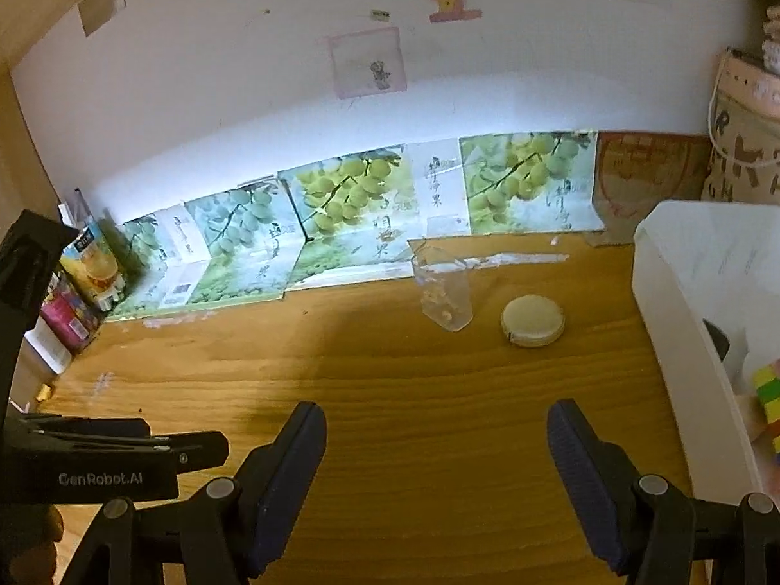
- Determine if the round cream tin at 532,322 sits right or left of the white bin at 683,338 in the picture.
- left
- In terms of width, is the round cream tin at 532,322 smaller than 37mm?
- no
